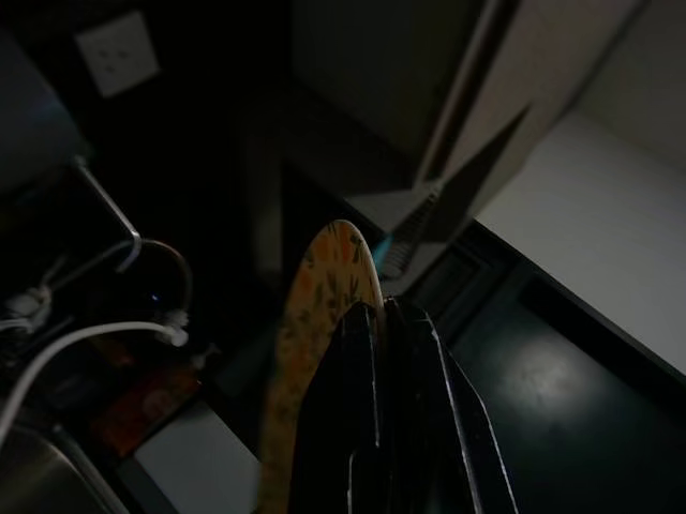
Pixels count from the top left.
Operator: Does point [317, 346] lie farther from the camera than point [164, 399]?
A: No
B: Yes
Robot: A
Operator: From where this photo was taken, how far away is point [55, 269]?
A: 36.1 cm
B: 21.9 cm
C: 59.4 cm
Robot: C
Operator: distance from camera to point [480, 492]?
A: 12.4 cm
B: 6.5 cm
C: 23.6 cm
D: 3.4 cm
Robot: B
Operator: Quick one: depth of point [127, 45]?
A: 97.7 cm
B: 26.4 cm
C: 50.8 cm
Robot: C
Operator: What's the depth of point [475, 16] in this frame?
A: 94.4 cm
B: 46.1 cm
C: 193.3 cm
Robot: B
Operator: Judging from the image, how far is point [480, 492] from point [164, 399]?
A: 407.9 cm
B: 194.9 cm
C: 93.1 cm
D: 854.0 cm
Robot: C
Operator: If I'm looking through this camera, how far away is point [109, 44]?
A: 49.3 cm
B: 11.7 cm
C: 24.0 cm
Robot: A
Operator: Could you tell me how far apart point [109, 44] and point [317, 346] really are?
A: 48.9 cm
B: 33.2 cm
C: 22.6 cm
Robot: A
